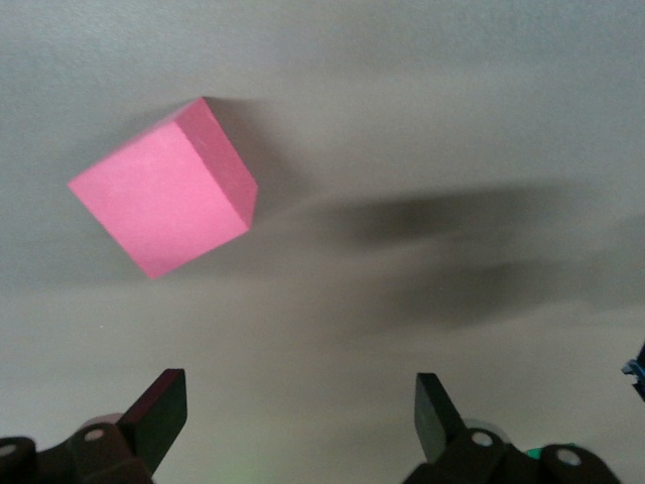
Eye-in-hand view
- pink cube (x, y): [160, 188]
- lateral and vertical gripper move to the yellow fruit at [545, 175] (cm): Not in the image.
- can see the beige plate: No.
